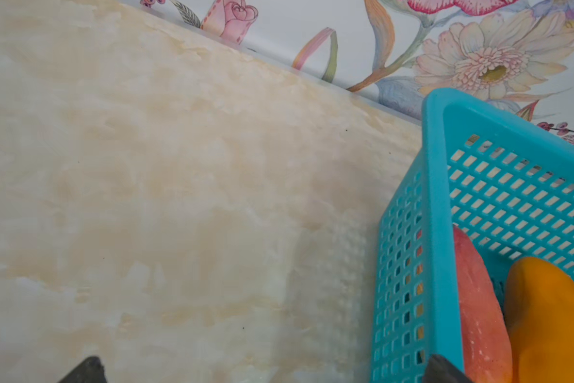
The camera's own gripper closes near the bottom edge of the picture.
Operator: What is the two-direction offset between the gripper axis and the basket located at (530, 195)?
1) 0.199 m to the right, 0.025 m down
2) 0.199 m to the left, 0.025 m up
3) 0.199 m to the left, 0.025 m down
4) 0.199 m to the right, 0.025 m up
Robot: 1) 0.199 m to the right, 0.025 m down
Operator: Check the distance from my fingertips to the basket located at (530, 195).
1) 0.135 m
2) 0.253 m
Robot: 2) 0.253 m
